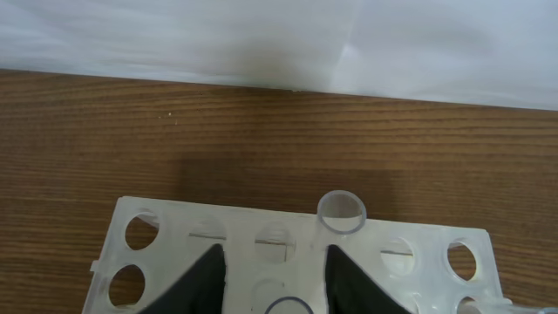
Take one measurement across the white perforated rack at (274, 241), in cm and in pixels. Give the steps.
Real size: about 18.4 cm
Edge pixels: (100, 255), (493, 255)
Apparent size = 493 - 100 = 393 px
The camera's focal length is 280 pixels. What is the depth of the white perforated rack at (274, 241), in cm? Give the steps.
Depth = focal length * real size / apparent size = 280 * 18.4 / 393 = 13.1 cm
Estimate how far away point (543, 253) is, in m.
0.220
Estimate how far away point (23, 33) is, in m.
0.235
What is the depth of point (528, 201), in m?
0.237
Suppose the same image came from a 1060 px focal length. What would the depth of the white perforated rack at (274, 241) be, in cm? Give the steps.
Depth = focal length * real size / apparent size = 1060 * 18.4 / 393 = 49.6 cm
